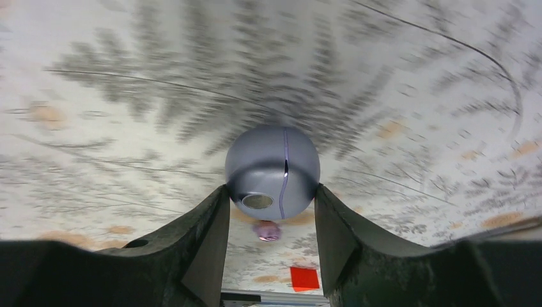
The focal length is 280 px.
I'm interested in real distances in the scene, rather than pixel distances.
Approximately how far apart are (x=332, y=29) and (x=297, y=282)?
1.102ft

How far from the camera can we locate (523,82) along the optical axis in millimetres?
143

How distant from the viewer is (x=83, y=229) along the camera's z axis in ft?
0.738

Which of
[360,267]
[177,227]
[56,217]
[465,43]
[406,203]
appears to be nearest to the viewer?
[360,267]

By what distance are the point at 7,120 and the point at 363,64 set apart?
6.63 inches

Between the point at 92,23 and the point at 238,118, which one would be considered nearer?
the point at 92,23

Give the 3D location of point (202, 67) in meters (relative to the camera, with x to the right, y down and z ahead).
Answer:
(-0.030, -0.038, 0.118)

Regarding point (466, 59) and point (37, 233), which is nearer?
point (466, 59)

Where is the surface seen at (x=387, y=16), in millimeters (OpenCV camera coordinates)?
(44, -55, 108)

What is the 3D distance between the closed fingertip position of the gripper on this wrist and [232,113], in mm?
46

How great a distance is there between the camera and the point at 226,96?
13.2 cm

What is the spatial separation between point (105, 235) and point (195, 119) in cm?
16.8

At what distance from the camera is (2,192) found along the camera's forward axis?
0.569 ft

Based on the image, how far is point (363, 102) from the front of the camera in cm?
14.3

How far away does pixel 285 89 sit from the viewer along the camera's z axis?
13.1 cm

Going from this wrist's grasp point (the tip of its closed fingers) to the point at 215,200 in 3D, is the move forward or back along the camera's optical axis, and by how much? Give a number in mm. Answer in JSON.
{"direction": "back", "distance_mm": 36}

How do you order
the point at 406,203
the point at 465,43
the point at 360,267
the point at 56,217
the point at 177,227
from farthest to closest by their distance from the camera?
the point at 406,203 → the point at 56,217 → the point at 465,43 → the point at 177,227 → the point at 360,267

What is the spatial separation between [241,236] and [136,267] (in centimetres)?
23.0

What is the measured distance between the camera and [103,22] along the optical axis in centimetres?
9.9

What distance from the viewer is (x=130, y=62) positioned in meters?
0.112

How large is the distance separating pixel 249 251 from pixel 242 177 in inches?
7.88

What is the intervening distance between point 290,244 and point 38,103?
0.249 meters

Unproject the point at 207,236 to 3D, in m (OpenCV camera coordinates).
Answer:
(-0.022, 0.026, 0.090)

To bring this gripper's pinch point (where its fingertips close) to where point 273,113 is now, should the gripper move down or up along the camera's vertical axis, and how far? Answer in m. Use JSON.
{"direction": "up", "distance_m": 0.041}

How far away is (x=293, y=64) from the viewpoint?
121mm

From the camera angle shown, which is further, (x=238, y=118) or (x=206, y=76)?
(x=238, y=118)

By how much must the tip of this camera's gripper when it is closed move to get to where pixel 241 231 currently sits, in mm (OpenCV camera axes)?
(-29, 51, 110)
